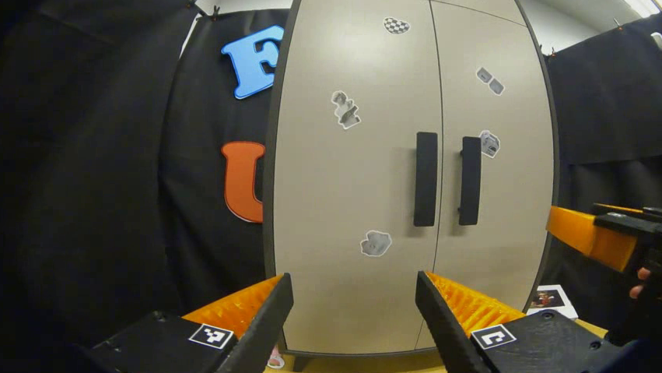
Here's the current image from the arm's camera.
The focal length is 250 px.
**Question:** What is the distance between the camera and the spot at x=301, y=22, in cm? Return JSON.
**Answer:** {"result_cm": 33.9}

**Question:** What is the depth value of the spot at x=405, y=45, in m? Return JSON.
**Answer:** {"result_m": 0.331}

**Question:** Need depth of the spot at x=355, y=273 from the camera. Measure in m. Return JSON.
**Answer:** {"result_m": 0.356}

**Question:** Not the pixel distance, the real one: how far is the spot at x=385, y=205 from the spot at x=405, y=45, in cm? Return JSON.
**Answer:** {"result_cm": 29.5}

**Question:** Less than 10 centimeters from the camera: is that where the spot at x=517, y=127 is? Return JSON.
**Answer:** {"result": false}

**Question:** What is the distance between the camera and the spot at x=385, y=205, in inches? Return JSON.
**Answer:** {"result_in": 13.7}

